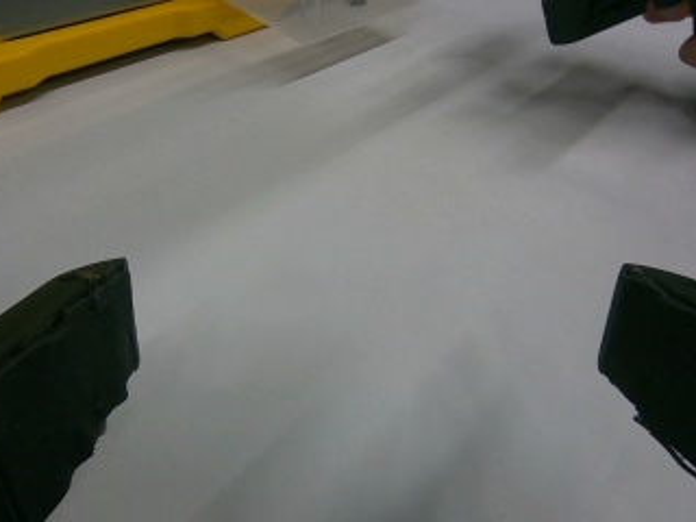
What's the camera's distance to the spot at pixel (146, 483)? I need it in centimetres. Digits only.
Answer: 11.8
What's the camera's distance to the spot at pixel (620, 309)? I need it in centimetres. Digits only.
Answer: 8.4
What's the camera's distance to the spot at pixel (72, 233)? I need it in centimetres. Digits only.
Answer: 17.0
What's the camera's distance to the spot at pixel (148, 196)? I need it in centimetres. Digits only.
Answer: 19.0
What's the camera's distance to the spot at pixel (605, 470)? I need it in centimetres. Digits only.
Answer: 13.9
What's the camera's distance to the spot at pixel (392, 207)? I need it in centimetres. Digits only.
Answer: 20.5
